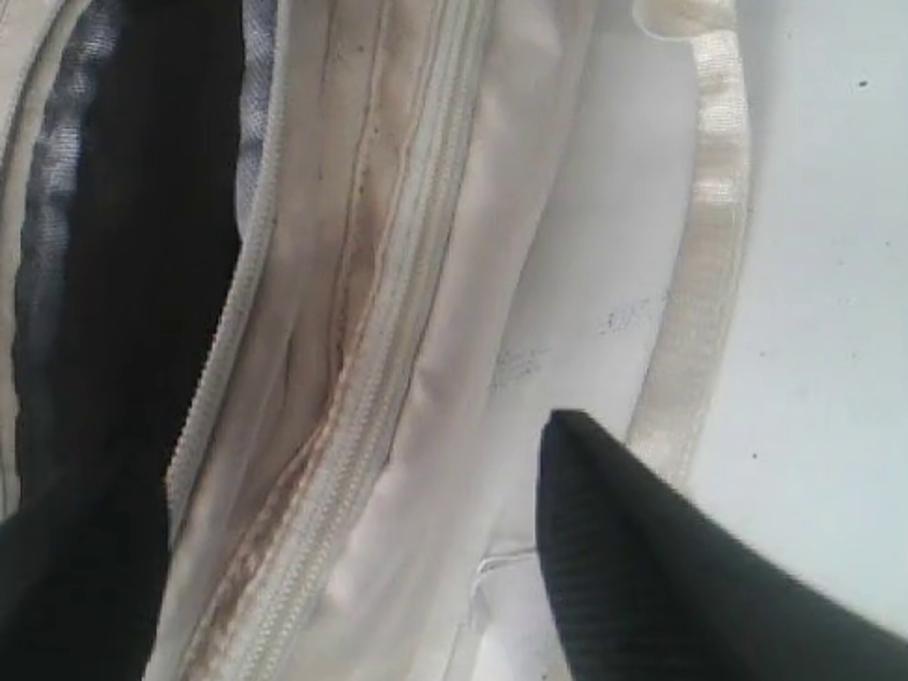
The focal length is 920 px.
If a wipe transition reveals the image starting from the right edge, is the gripper revealed after or before the cream webbing handle seen at (664, 8)? Answer: after
If the picture were mirrored vertically, on which side of the cream webbing handle seen at (664, 8) would the zipper seen at (237, 670) show up, right or left? Answer: left
Suppose scene points in front of the lens get negative z values. Which object's z is the minimum of the two, the cream webbing handle seen at (664, 8) or the zipper seen at (237, 670)? Answer: the cream webbing handle
